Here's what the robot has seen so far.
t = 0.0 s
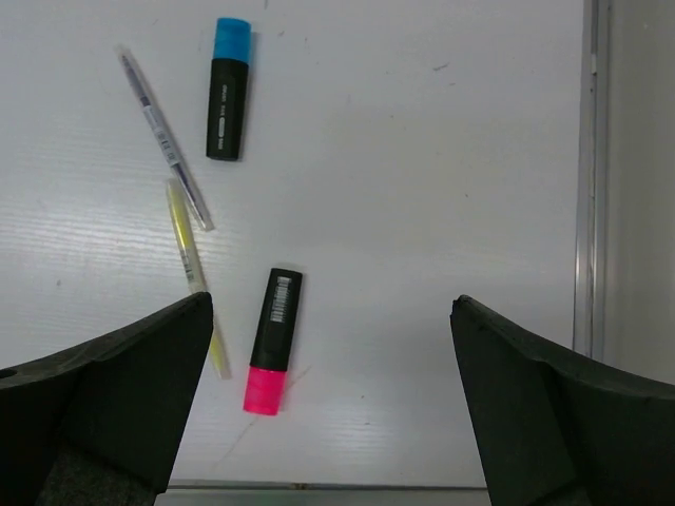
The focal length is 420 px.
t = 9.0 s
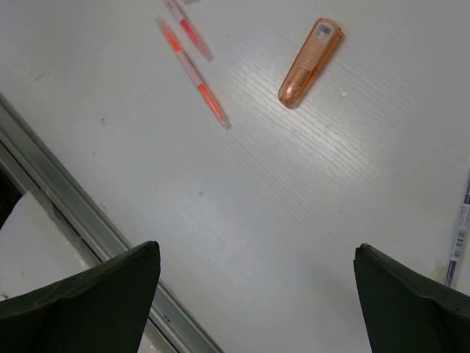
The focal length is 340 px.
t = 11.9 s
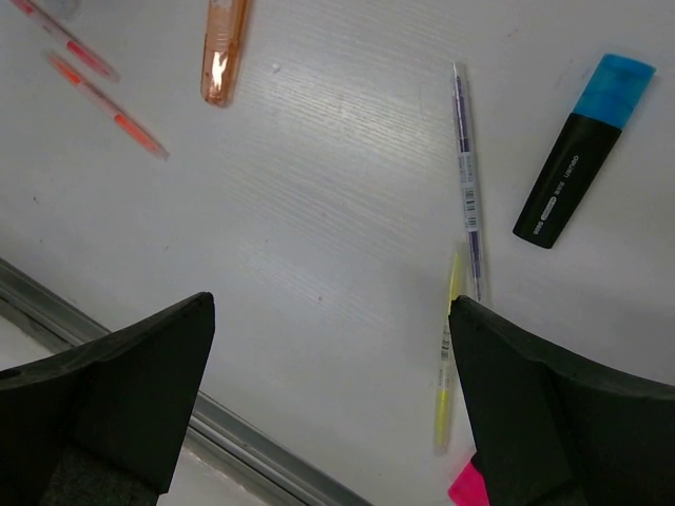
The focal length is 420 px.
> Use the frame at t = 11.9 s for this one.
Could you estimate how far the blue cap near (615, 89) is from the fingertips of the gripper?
The blue cap near (615, 89) lies roughly 187 millimeters from the fingertips.
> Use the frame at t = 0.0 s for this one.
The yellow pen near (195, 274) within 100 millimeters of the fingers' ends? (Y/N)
N
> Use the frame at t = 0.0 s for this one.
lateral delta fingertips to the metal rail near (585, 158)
Lining my fingers up with the metal rail near (585, 158) takes a sideways move of 204 millimeters right.
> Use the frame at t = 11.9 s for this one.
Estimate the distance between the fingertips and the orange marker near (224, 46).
The orange marker near (224, 46) lies roughly 228 millimeters from the fingertips.
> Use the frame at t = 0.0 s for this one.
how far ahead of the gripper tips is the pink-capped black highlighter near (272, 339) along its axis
Along where the gripper points, the separation between its tips and the pink-capped black highlighter near (272, 339) is 60 millimeters.
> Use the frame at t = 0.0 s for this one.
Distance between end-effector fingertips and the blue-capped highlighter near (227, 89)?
Measured at the fingertips, my distance to the blue-capped highlighter near (227, 89) is 221 millimeters.
